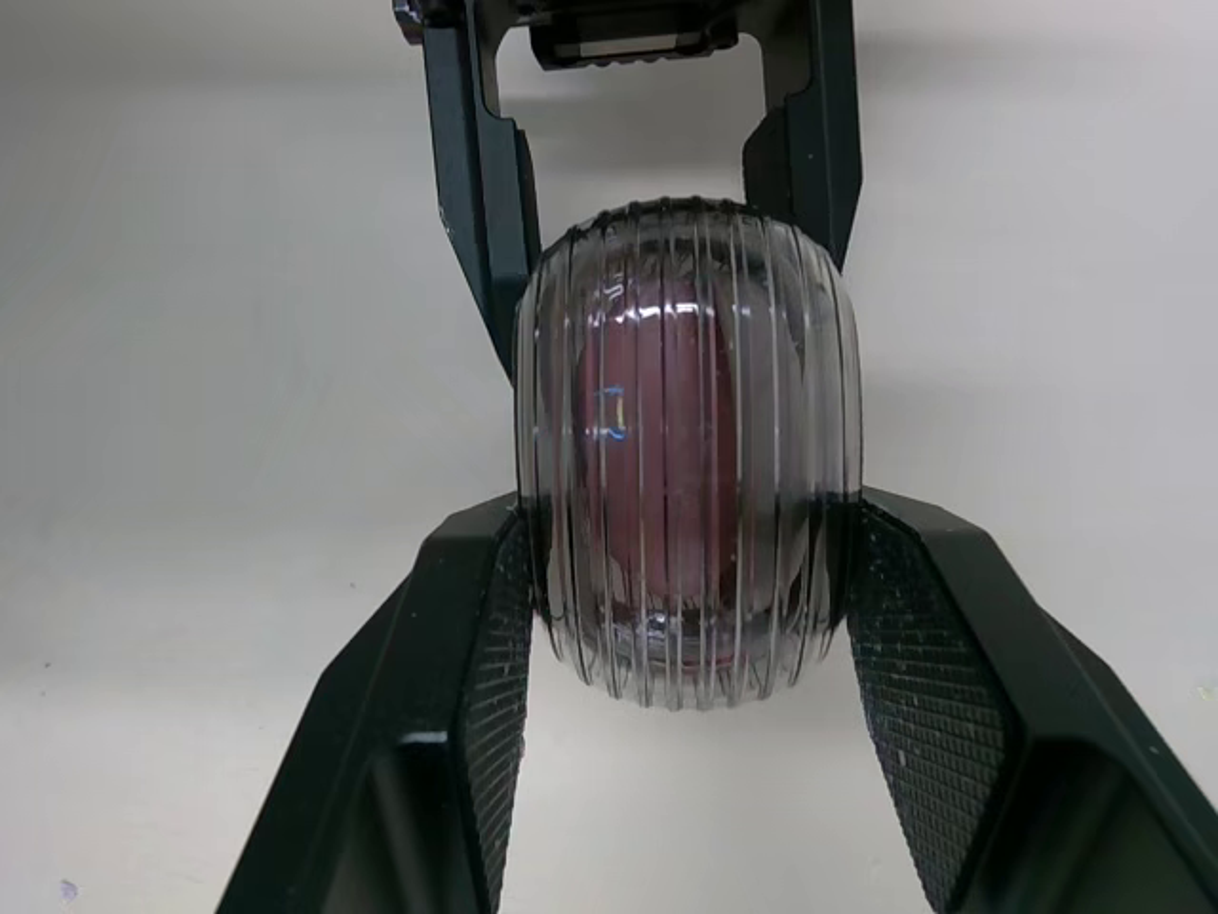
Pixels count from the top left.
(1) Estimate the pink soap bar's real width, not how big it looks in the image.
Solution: 17 millimetres, roughly.
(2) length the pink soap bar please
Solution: 36 millimetres or so.
